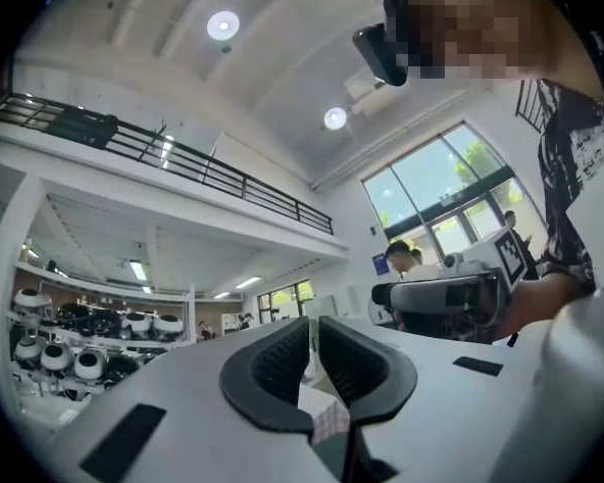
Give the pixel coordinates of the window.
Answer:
(444, 186)

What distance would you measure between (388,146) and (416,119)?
1104 mm

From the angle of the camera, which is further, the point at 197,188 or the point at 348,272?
the point at 348,272

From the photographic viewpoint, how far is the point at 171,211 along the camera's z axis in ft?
4.706

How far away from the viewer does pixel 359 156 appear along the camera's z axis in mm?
3871

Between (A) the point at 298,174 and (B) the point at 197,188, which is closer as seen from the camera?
(B) the point at 197,188

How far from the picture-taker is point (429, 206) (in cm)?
300.7

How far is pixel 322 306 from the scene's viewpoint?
3.840 metres

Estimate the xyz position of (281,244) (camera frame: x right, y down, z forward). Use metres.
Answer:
(-0.345, 0.051, 2.537)

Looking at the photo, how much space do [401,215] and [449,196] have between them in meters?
1.286

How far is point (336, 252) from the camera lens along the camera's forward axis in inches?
146.15

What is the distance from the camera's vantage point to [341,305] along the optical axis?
3.606m

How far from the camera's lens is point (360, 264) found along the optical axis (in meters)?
3.768

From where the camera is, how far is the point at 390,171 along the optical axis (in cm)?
385.5

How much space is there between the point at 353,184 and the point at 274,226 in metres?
3.174

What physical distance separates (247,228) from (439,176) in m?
4.508

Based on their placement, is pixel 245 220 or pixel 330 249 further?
pixel 330 249

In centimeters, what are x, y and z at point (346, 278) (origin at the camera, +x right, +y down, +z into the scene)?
(118.0, 98.7, 396.0)
